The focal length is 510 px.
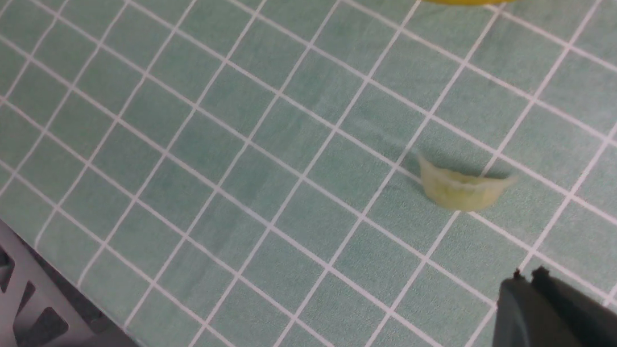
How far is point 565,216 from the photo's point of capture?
11.80 inches

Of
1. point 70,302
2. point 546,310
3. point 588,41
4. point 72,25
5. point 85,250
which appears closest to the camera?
point 546,310

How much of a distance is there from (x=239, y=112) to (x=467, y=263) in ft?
0.60

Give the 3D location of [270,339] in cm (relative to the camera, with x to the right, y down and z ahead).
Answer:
(-2.4, 10.8, 33.3)

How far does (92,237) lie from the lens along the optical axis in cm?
38.1

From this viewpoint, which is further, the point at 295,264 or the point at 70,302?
the point at 70,302

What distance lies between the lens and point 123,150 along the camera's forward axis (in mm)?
385

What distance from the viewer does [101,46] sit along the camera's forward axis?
0.41 m

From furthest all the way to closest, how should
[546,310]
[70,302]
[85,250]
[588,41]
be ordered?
[70,302] > [85,250] > [588,41] > [546,310]

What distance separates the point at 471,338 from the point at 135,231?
0.24 metres

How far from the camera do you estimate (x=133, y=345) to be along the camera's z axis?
37.4 cm

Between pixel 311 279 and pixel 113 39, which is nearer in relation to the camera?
pixel 311 279

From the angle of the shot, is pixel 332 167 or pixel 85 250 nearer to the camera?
pixel 332 167

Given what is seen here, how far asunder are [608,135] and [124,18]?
0.35 meters

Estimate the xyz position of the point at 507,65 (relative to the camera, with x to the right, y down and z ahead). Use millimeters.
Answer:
(125, -68, 323)

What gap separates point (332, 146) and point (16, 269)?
0.37 m

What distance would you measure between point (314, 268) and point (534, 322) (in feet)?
0.82

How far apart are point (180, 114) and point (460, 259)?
21.8cm

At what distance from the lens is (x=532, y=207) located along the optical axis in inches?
12.01

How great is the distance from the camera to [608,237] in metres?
0.29

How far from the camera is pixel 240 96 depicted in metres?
0.37

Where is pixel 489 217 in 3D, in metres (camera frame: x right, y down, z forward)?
(0.111, 0.027, 0.311)

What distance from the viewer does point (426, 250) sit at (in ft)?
1.04
